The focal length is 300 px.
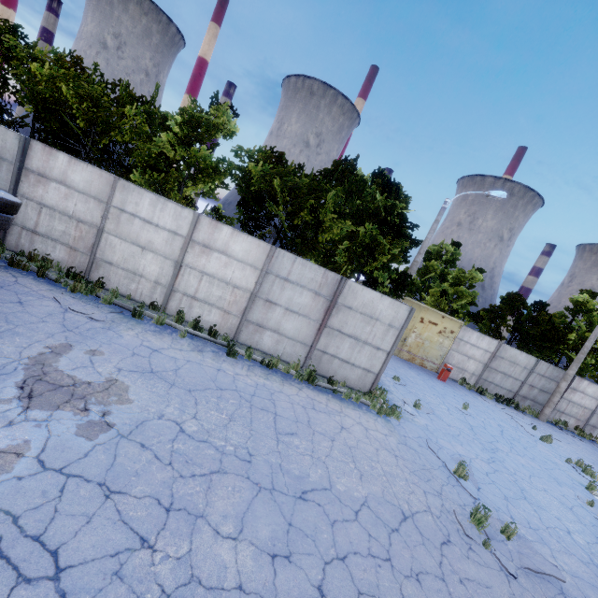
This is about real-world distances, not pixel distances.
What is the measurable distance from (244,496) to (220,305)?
6.75m

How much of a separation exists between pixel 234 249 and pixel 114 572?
8.43m

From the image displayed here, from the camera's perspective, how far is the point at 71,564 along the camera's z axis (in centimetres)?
324

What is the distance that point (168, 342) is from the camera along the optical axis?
28.9 ft

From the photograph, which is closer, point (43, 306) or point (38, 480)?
point (38, 480)

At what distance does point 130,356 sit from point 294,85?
3612 inches

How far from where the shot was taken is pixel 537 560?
21.0ft

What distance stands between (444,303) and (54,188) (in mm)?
29062

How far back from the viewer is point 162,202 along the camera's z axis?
9.88m

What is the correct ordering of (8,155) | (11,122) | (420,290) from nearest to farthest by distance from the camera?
(8,155), (11,122), (420,290)

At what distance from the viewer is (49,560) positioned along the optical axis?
3.20 metres

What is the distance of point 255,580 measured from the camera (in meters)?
3.85

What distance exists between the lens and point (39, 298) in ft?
26.5

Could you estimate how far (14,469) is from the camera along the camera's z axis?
388cm

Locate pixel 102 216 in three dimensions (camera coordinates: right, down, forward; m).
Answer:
(-6.56, -2.76, 9.98)

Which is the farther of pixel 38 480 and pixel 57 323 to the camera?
pixel 57 323

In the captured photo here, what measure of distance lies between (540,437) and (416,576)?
50.9 feet

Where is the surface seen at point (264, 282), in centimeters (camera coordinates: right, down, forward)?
(-122, -59, 1072)

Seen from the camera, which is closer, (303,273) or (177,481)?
(177,481)

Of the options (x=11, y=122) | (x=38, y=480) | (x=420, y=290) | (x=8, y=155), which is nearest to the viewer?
(x=38, y=480)

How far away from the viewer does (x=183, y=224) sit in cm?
1004

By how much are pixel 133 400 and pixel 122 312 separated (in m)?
4.36

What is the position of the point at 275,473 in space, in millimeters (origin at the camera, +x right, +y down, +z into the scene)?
(-456, 3338, 5727)
